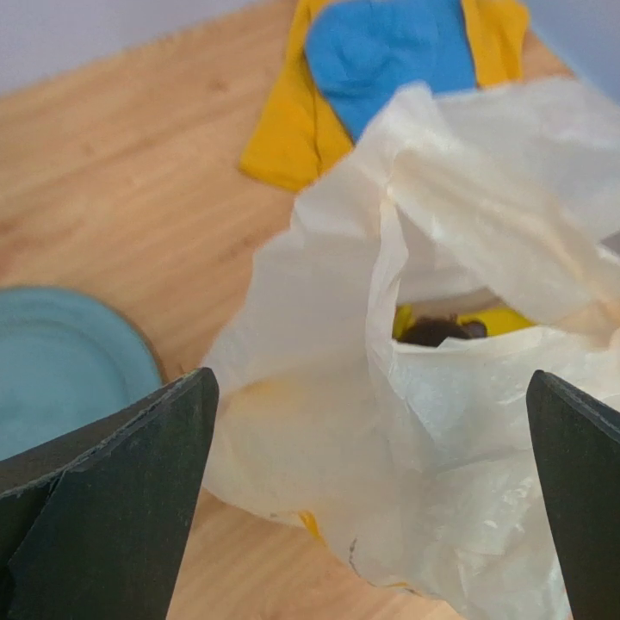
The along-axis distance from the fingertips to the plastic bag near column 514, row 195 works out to seven centimetres.
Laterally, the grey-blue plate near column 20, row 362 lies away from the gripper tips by twenty-eight centimetres to the left.
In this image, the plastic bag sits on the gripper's right.
